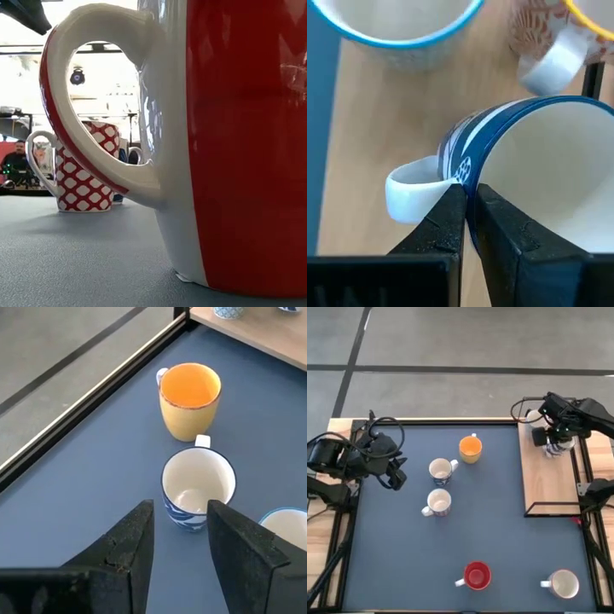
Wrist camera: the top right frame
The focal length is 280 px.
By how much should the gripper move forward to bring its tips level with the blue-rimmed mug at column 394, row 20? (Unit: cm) 14.6 cm
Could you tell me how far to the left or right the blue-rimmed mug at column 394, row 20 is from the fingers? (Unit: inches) left 2.1 in
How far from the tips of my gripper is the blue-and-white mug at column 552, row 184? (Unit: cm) 5.1 cm
